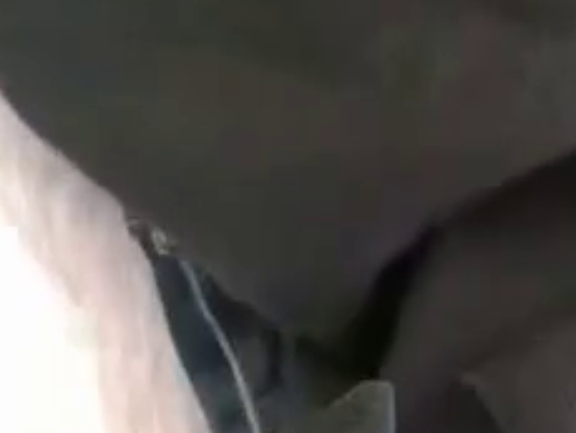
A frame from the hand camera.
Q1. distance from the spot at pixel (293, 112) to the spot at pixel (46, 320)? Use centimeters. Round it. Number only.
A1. 7

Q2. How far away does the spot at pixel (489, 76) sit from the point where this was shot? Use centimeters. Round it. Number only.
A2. 17

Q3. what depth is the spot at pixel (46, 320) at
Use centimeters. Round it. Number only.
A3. 19

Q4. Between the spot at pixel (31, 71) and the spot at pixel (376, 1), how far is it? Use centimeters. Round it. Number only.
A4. 7

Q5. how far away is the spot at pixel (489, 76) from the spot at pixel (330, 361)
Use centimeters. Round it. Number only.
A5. 7

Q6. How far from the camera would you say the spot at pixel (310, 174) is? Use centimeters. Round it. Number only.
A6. 17

